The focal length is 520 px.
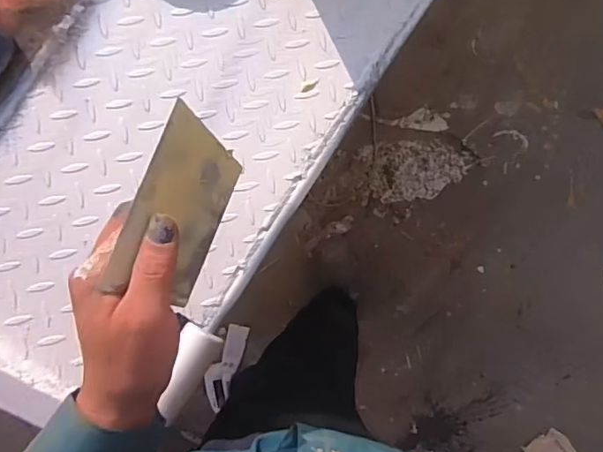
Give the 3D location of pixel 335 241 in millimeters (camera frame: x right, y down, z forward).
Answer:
(97, 44, 1477)

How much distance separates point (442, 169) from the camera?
1.477 m

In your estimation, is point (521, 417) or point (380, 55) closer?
point (380, 55)

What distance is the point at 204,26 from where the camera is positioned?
1.941 feet

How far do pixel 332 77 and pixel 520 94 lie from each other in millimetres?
1082

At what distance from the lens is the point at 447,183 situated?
4.828 feet

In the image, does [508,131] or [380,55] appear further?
[508,131]

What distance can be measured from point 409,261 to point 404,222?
0.115m

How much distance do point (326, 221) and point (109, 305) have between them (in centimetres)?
116.2

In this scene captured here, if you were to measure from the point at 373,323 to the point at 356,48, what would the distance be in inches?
39.92

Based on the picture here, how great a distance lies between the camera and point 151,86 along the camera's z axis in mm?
589

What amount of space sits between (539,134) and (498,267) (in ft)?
1.304

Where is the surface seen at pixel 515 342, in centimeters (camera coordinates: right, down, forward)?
(60.4, 33.0, 143.1)

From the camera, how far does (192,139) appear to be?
36.4cm

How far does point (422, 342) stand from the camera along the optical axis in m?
1.461

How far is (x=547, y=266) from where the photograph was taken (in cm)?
141.6

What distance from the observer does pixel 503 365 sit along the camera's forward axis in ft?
4.714

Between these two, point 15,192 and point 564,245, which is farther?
point 564,245

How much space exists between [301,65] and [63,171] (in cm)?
28.5

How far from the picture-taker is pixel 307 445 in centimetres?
43.4

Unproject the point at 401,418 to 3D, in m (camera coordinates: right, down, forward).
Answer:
(0.283, 0.546, 1.452)
